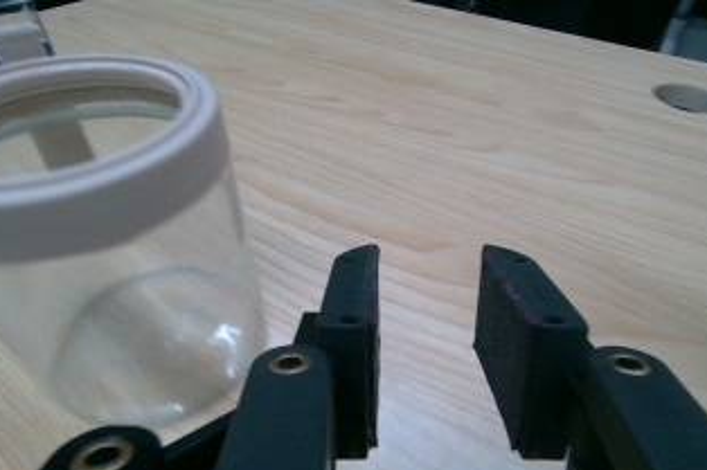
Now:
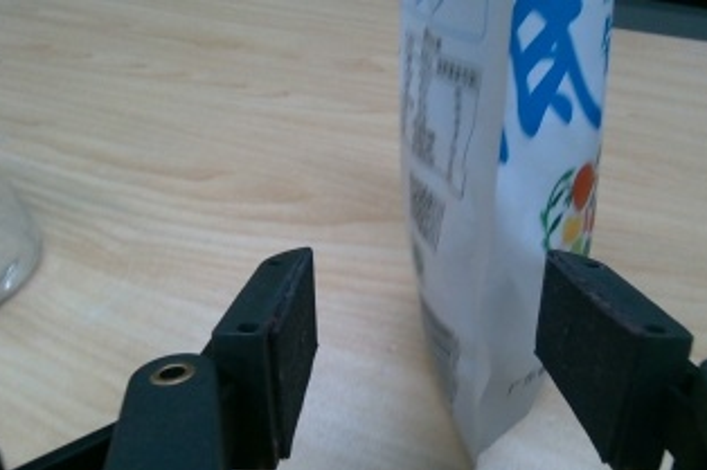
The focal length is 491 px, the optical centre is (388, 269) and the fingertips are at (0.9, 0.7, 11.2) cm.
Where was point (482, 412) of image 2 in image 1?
out of view
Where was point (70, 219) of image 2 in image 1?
[284, 283]
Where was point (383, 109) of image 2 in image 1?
[610, 180]
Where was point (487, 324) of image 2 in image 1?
out of view
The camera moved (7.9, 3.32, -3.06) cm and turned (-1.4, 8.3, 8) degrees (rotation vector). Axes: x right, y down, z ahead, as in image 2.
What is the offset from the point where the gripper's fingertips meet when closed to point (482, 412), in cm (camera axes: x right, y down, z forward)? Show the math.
Match in image 1: out of view, so can't triangulate
Depth ≈ 14.3 cm
Right of the camera = (x − centre x) × depth / focal length = (482 − 388) × 14.3 / 491 = 2.7 cm
Down from the camera = (y − centre y) × depth / focal length = (412 − 269) × 14.3 / 491 = 4.2 cm
Offset = (right, down, depth) − fingertips = (2.7, 4.2, 14.3) − (0.9, 0.7, 11.2) = (1.8, 3.5, 3.1) cm
Would closing now pinch that exact spot? no
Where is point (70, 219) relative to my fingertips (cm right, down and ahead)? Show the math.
Match in image 1: (284, 283)
Lens distortion: small
Without the rotation = (284, 283) rotated by (1.4, -8.3, -8) degrees = (209, 291)
Shift in x = 209 − 70 = 139 px
Pixels from centre = 209 − 388 = -179 px
Depth = (focal length × move right − pixels from centre × move ahead) / shift = (491 × 7.9 − (-179) × (-3.06)) / 139 = (3878.9 − 547.74) / 139 = 3331.16 / 139 = 24.0 cm
Right of the camera ≈ -15.7 cm
Down from the camera ≈ -2.5 cm
Offset = (right, down, depth) − fingertips = (-15.7, -2.5, 24.0) − (0.9, 0.7, 11.2) = (-16.6, -3.2, 12.8) cm
Would closing now pinch that exact spot? no
